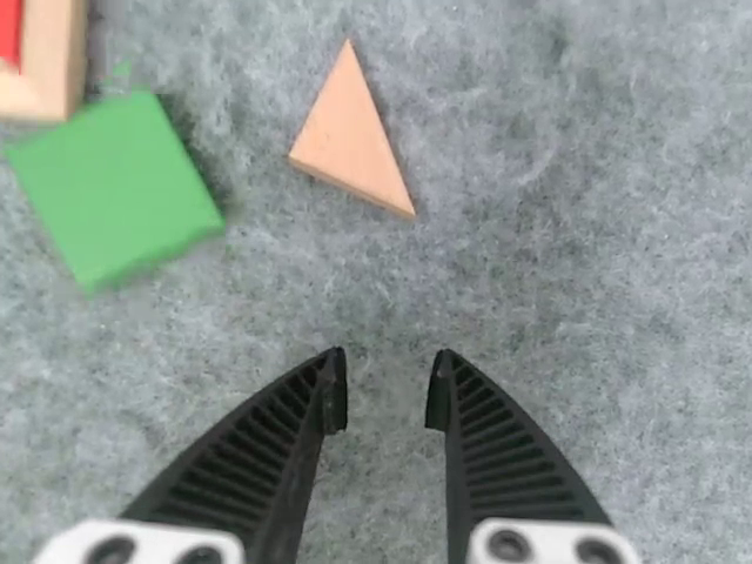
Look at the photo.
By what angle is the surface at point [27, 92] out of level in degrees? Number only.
8
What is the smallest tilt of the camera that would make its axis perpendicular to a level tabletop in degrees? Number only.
10
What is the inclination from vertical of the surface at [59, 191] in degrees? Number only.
89
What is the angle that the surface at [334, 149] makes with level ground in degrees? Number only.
3
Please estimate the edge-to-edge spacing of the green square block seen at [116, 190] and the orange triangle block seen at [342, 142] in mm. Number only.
21
